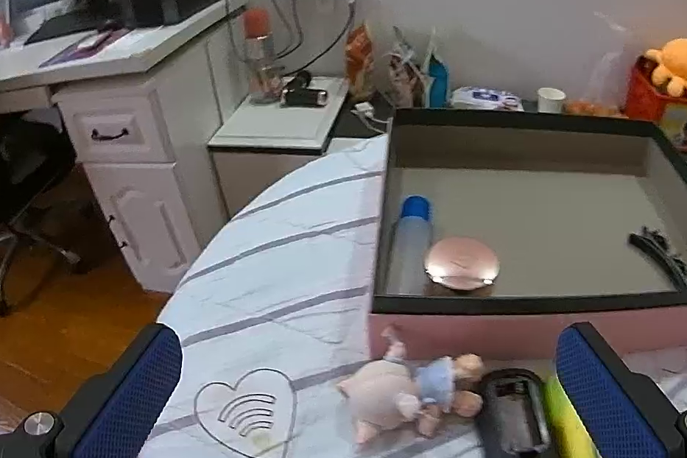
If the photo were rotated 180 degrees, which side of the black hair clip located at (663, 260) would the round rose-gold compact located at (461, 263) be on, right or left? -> Right.
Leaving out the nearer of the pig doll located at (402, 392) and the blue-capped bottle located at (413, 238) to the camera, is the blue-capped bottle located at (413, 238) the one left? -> Yes.
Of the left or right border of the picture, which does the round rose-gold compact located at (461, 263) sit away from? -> Left.
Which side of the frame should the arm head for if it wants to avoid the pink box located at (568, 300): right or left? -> Left.
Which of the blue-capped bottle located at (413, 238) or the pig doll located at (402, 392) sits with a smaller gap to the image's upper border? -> The blue-capped bottle.
